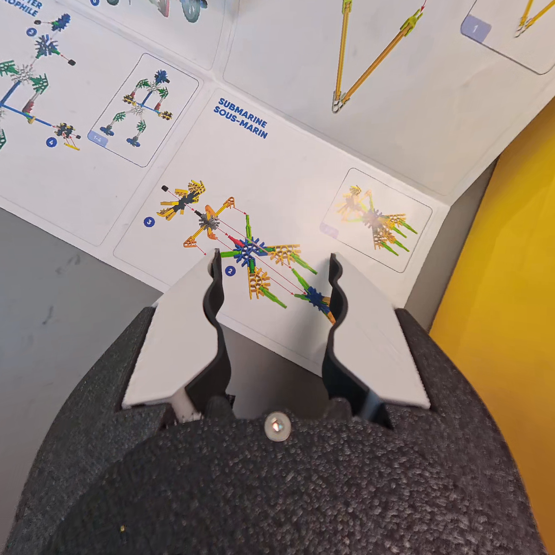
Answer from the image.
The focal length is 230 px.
Give me the range from the camera to pixel (166, 343). I need it in mm. Return JSON.
Answer: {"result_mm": 76}
Give me the range from the camera to pixel (112, 188). I need it in mm. Return JSON.
Answer: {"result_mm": 154}
Give me the range from the camera to pixel (25, 433). I need it in mm. Return JSON.
Answer: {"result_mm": 135}
Give me the range from the camera to pixel (346, 50). I need it in mm. Return JSON.
Answer: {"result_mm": 134}
Give me the range from the camera to pixel (79, 91). I need it in mm. Return JSON.
Answer: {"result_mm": 160}
Give me the range from the camera to pixel (94, 125). I need it in mm. Return JSON.
Answer: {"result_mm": 158}
How far is pixel (25, 433) located from pixel (112, 188) in mm? Return JSON.
Answer: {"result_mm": 155}
Can you tell how far pixel (12, 14) is from the camera in mm? Return JSON.
Answer: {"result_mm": 163}
